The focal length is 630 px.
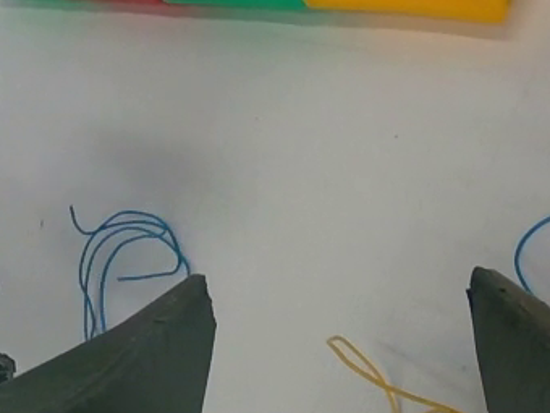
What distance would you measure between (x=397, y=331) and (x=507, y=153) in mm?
103

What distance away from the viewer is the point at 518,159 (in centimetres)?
29.7

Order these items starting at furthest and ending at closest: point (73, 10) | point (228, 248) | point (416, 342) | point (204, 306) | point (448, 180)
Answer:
1. point (73, 10)
2. point (228, 248)
3. point (448, 180)
4. point (416, 342)
5. point (204, 306)

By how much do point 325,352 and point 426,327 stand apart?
0.053 m

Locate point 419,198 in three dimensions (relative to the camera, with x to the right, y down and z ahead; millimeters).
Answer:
(74, -4, 317)

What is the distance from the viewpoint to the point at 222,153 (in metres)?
0.401

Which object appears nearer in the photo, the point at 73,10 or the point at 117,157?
the point at 117,157

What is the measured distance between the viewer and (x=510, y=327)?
0.113 meters

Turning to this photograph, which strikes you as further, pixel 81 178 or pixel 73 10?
pixel 73 10

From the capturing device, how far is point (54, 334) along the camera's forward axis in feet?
1.380

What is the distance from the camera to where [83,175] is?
46.4 cm

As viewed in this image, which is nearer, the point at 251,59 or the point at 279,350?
the point at 279,350

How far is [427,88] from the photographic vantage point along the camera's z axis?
1.110 ft

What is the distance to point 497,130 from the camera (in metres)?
0.308

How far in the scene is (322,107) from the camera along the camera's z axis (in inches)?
14.66

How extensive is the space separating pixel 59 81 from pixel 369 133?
29.1 cm

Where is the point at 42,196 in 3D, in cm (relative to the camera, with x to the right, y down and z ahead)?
(-16.7, -0.7, 48.0)

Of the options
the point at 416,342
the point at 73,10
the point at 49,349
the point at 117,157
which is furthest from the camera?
the point at 73,10

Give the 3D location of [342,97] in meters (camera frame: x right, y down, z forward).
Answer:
(0.040, -0.063, 0.367)

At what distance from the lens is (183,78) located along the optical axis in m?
0.447

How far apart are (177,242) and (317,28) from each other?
159 mm

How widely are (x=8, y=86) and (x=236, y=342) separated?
0.344 m

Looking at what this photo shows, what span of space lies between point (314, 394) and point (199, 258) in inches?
4.45
